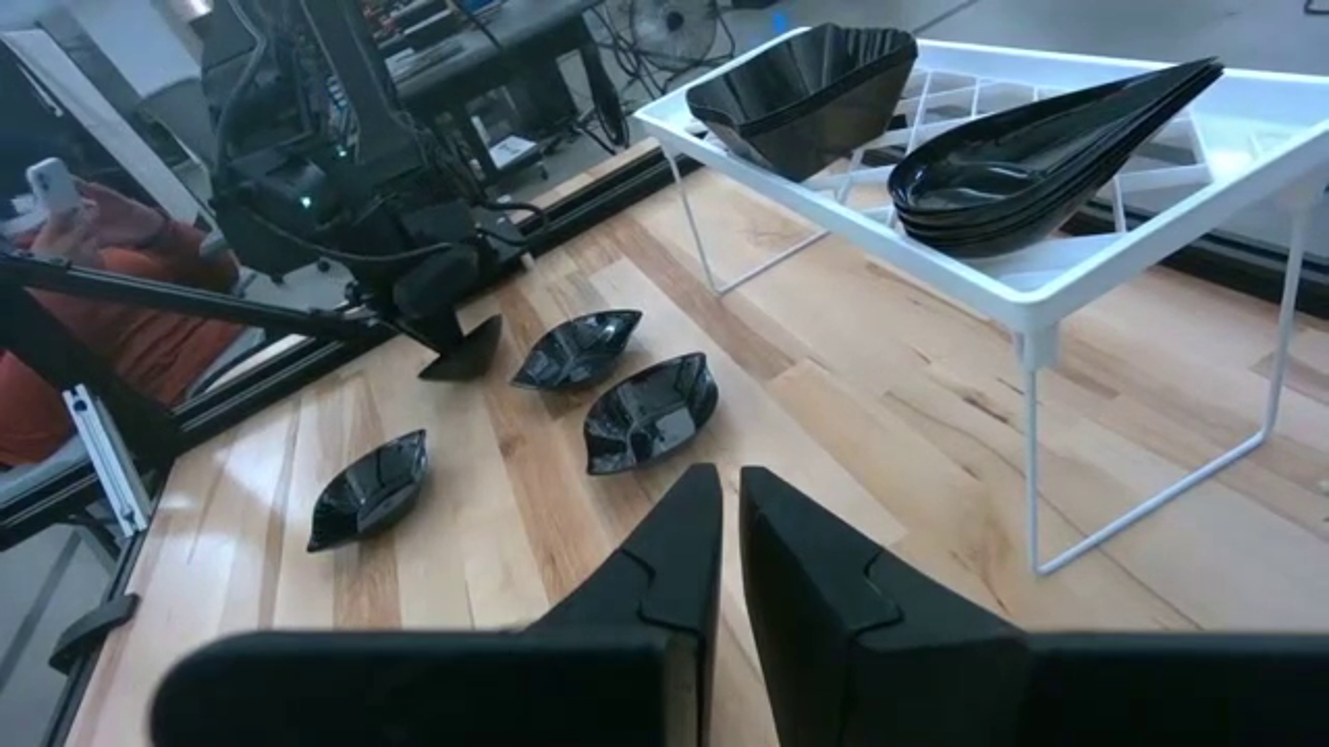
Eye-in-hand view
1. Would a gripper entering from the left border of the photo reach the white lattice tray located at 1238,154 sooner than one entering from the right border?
no
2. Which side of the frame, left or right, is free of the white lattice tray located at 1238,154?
left
